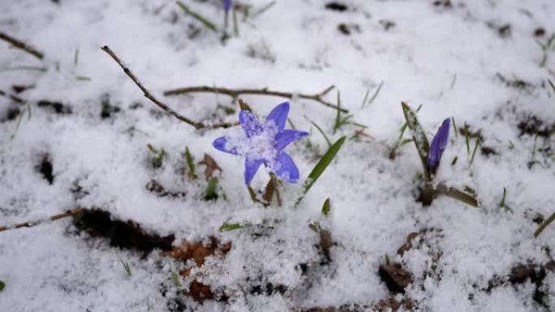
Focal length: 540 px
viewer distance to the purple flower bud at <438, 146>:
0.267 m.
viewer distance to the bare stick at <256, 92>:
0.318 m.
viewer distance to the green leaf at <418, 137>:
0.274 m.
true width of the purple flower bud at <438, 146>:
0.007 m.
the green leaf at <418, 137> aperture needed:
0.007 m.
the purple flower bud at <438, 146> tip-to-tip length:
0.028 m.
